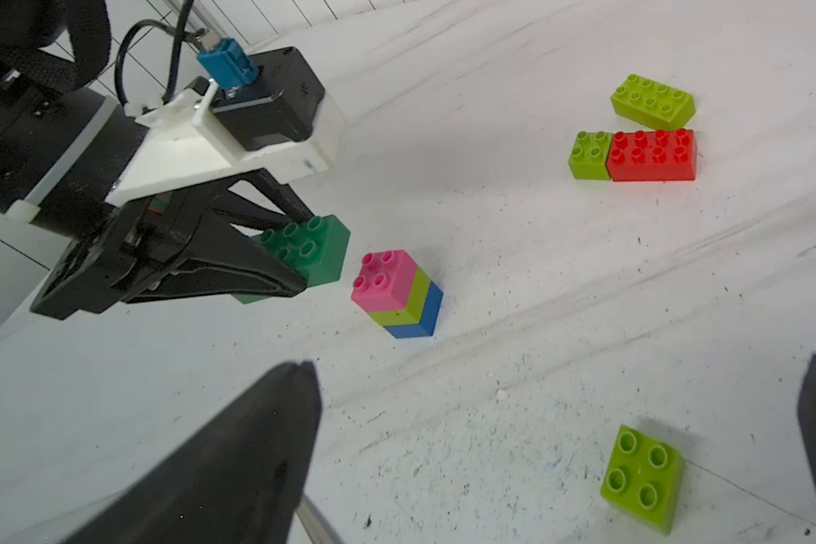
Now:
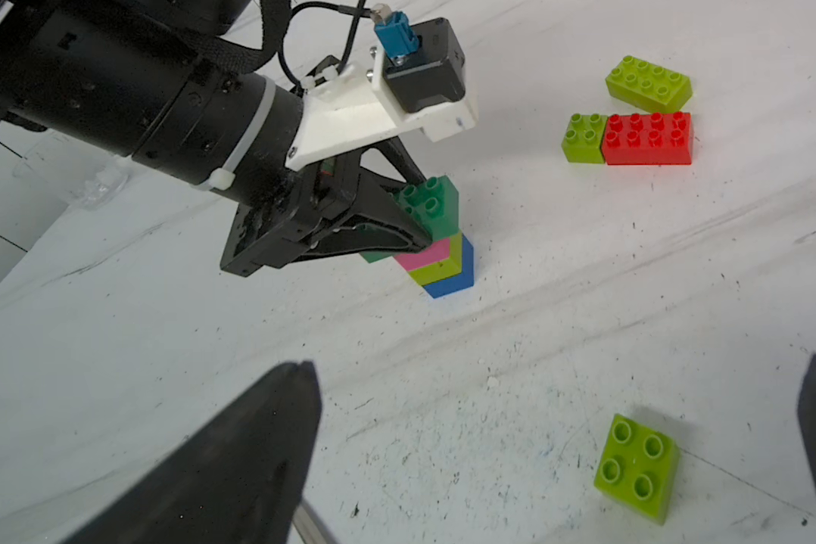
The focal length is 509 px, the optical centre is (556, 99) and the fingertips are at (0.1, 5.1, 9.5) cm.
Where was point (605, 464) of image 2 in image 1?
[612, 475]
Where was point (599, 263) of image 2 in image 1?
[605, 278]
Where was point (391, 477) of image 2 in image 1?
[403, 488]
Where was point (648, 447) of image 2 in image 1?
[653, 457]
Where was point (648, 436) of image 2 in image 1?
[653, 447]
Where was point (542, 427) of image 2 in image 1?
[550, 439]
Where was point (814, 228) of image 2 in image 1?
[815, 242]
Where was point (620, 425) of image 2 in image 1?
[626, 436]
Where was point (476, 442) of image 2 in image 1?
[485, 455]
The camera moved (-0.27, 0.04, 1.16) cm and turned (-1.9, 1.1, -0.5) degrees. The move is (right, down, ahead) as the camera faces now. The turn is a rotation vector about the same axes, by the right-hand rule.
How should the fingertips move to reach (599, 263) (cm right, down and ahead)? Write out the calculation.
Same point in image 1: (605, 278)
Lens distortion: small
Without the rotation = (605, 278) rotated by (1.9, -1.1, 0.5) degrees = (593, 259)
Shift in x = 593 - 599 = -6 px, too small to triangulate
Depth by eye ≈ 34.3 cm
Right of the camera ≈ 2.9 cm
Down from the camera ≈ 10.3 cm
Offset = (right, down, depth) - fingertips = (2.9, 10.3, 34.3) - (0.1, 5.1, 9.5) = (2.8, 5.2, 24.8) cm
Between the fingers? no
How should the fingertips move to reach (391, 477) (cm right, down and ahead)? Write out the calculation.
Same point in image 1: (403, 488)
Lens distortion: small
Without the rotation = (403, 488) rotated by (1.9, -1.1, 0.5) degrees = (393, 463)
Shift in y = 463 - 477 = -14 px
Pixels from centre = 463 - 99 = 364 px
Depth = (focal length * move down - pixels from centre * move ahead) / shift = (509 * 0.04 - 364 * 1.16) / (-14) = (20.36 - 422.24) / (-14) = -401.88 / (-14) = 28.7 cm
Right of the camera ≈ -9.3 cm
Down from the camera ≈ 19.9 cm
Offset = (right, down, depth) - fingertips = (-9.3, 19.9, 28.7) - (0.1, 5.1, 9.5) = (-9.4, 14.8, 19.2) cm
Between the fingers? no
